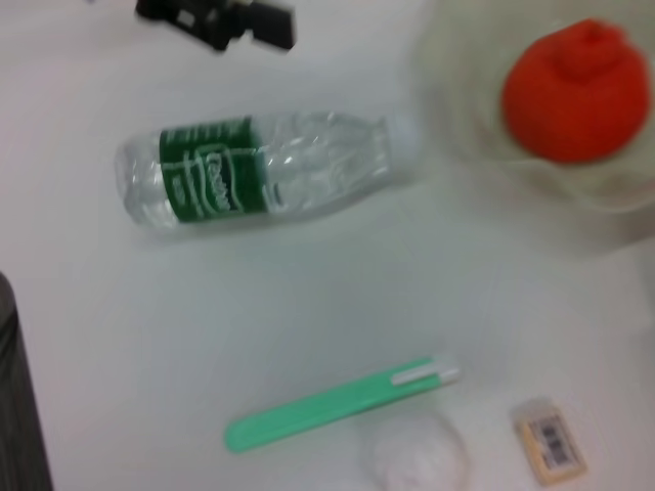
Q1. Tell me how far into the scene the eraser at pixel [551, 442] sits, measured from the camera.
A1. Around 29.4 centimeters

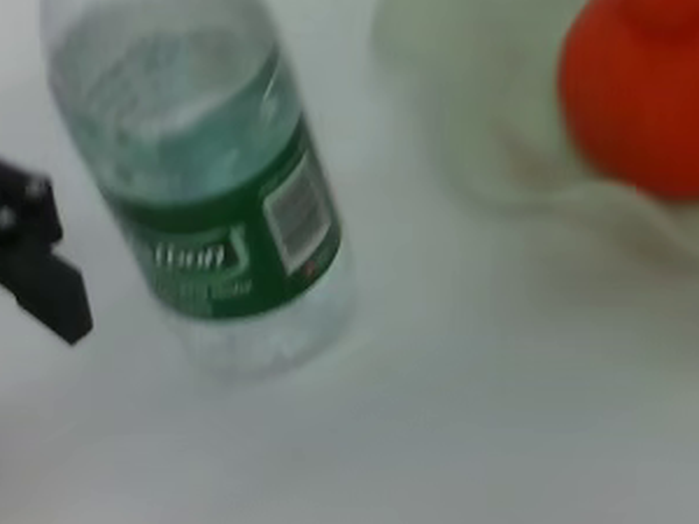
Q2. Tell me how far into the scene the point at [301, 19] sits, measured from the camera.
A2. Around 53.2 centimeters

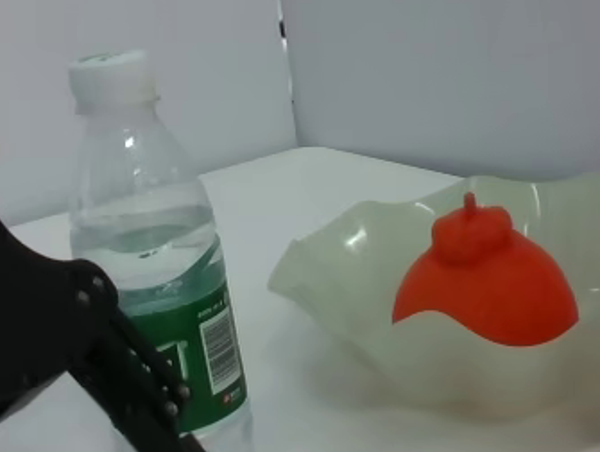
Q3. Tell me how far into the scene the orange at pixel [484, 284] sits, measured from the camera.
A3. Around 47.7 centimeters

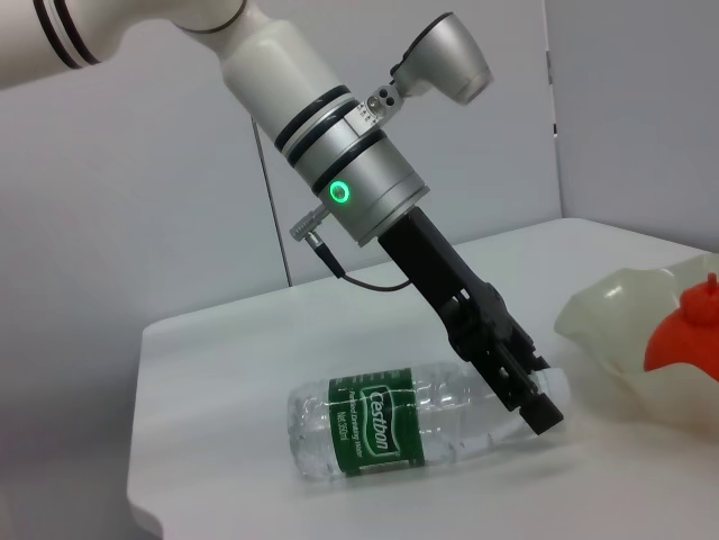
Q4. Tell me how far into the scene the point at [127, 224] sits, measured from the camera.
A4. Around 80.9 centimeters

